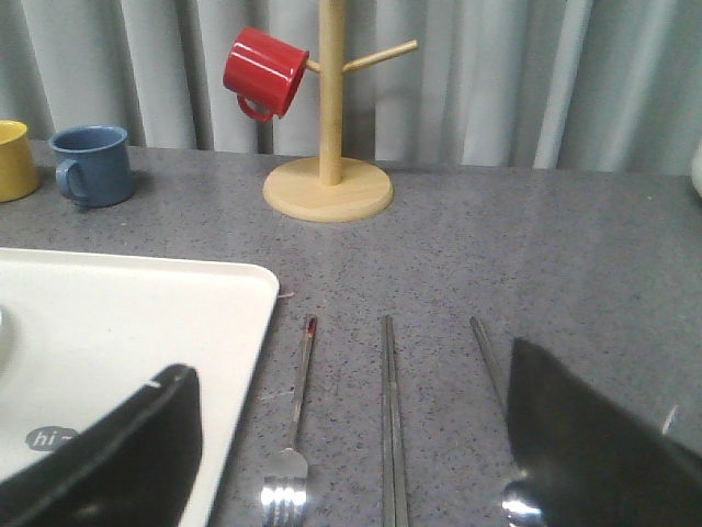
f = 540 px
- horizontal and vertical end effector correction for the fork at 283,494: Left by 40 mm; down by 165 mm
- the utensil handle at 310,323 offset from gripper (L/R): Left by 34 mm
- L/R of the tray at 95,323 w.r.t. gripper: Left
